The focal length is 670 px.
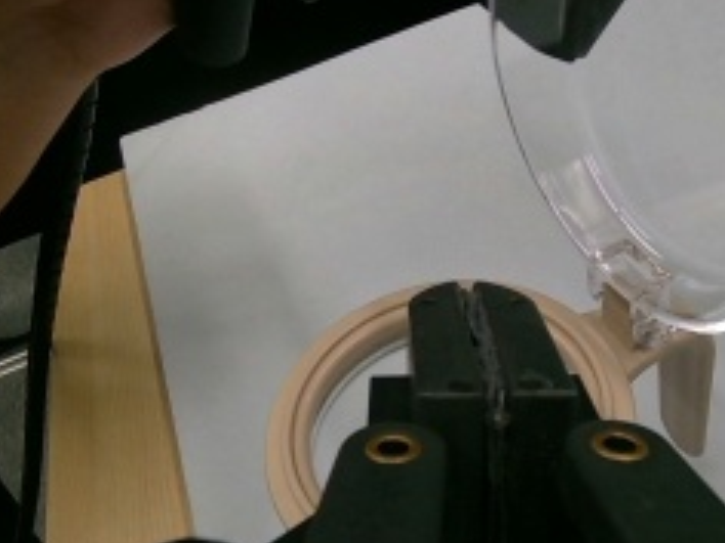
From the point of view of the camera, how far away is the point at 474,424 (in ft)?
0.250

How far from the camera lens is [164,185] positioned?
41.0 centimetres

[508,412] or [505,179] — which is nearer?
[508,412]

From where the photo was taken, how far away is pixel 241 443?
262mm

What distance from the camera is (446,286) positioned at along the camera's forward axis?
114 millimetres

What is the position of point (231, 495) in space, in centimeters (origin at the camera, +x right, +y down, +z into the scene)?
(-4.7, 8.2, 24.6)

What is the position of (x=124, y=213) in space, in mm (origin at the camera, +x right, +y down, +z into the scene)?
(-146, -36, 424)

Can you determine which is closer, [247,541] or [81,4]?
[81,4]

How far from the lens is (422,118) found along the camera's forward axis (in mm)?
398

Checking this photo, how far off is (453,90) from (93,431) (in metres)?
0.276

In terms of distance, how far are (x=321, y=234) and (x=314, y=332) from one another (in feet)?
0.216

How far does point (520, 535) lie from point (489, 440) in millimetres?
11

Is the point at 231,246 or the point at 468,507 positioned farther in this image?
the point at 231,246

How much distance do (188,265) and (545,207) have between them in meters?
0.182

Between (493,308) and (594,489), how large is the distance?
0.039 metres

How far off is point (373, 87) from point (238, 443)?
263 millimetres

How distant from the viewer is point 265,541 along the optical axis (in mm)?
229

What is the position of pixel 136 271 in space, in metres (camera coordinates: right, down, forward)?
(-0.124, 0.000, 0.378)

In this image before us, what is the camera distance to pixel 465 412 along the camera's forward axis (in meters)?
0.076

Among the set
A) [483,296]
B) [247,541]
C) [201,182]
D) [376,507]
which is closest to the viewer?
[376,507]

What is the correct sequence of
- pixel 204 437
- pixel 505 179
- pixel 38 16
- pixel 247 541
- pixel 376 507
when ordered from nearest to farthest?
pixel 376 507 < pixel 38 16 < pixel 247 541 < pixel 204 437 < pixel 505 179

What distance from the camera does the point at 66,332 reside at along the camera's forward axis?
35.8cm

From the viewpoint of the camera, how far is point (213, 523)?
24.0cm
